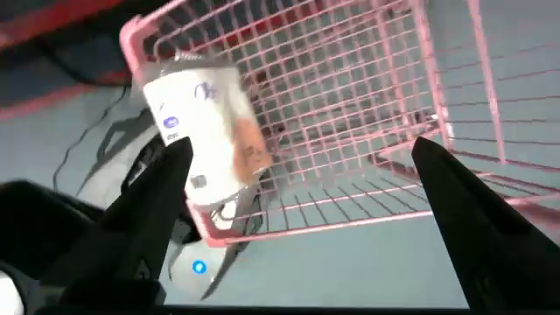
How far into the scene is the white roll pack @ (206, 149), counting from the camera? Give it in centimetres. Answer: Looks like 33.2 cm.
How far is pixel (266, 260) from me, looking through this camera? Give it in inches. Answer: That's 39.0 in.
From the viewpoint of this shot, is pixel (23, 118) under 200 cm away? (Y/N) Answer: Y
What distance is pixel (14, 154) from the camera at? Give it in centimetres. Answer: I'd estimate 81.8 cm.
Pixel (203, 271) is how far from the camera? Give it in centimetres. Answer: About 88.0 cm.
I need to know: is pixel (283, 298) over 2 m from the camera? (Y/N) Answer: N
